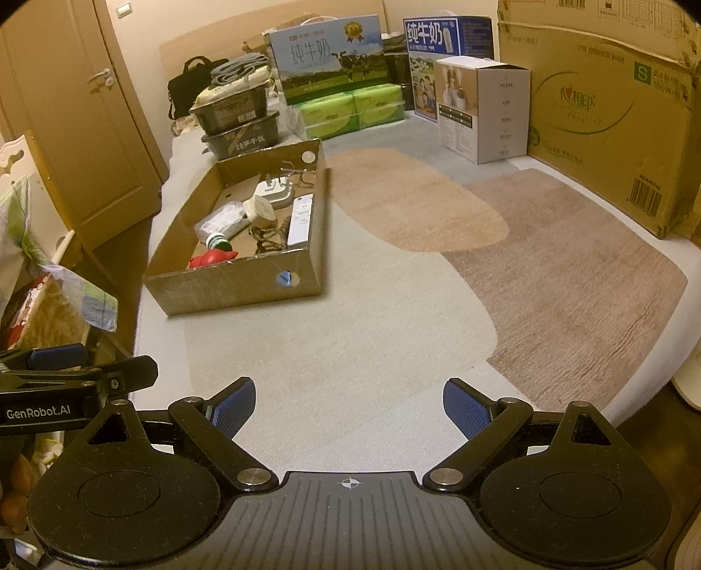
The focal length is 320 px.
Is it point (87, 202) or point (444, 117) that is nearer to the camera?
point (444, 117)

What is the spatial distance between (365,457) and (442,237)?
27.7cm

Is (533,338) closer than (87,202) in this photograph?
Yes

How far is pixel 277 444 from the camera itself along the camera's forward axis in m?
0.252

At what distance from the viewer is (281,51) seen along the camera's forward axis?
1.885 feet

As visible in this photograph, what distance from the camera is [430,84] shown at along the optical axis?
2.087 feet

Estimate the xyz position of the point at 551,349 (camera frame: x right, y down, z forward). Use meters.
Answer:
(0.189, 0.043, 0.263)

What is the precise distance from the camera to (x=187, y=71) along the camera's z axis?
4.043 feet

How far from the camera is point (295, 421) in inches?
10.43

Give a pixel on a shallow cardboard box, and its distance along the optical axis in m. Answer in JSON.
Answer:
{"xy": [236, 290], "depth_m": 0.351}

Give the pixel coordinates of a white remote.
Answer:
(301, 218)

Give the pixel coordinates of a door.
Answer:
(87, 110)

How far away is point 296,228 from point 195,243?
180mm

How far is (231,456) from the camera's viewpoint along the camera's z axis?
0.204ft

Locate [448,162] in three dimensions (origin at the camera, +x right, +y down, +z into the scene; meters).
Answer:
(0.181, -0.255, 0.539)

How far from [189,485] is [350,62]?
857mm

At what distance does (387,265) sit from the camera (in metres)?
0.377

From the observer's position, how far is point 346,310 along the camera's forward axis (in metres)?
0.340

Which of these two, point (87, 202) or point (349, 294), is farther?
point (87, 202)

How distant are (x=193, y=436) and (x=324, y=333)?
0.841ft
